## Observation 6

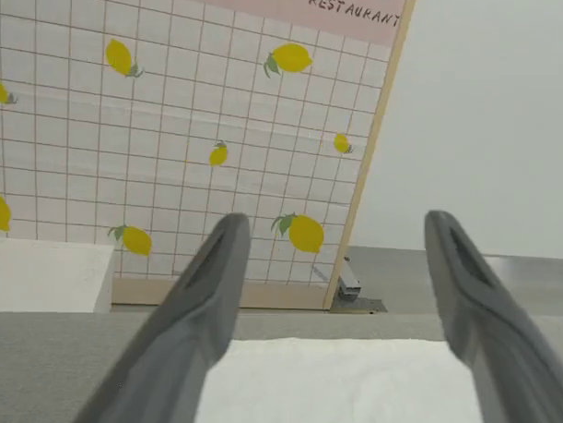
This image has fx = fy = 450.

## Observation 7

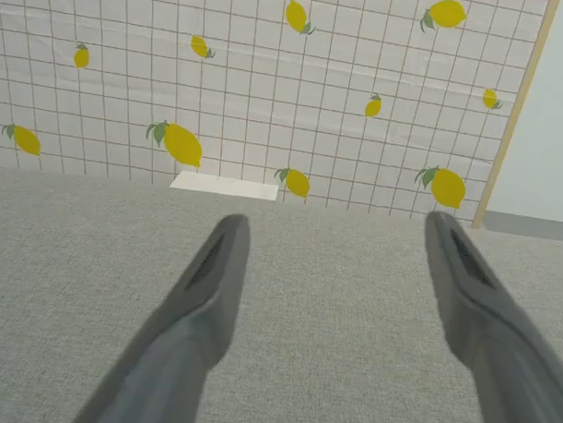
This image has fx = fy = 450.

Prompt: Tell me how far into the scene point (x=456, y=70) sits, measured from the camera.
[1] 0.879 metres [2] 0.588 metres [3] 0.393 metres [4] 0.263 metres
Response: 1

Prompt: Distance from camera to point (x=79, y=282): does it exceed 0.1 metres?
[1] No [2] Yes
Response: 2

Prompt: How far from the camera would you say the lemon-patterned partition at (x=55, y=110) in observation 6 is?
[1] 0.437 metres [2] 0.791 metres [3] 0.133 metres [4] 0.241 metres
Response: 2

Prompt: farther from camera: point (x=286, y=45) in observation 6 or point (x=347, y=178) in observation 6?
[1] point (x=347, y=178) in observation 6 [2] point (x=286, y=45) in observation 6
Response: 1

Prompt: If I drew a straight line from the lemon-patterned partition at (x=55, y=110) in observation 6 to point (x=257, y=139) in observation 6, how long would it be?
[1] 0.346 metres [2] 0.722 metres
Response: 1

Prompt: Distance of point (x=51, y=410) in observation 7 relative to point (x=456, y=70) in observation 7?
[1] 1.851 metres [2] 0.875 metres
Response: 2

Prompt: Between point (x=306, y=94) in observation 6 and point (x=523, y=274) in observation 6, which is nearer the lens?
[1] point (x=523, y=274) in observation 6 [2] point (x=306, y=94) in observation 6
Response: 2

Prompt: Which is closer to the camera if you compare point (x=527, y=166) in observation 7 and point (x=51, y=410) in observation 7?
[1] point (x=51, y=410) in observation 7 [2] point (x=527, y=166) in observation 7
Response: 1

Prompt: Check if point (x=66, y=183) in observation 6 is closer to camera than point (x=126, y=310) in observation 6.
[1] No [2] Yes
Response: 2

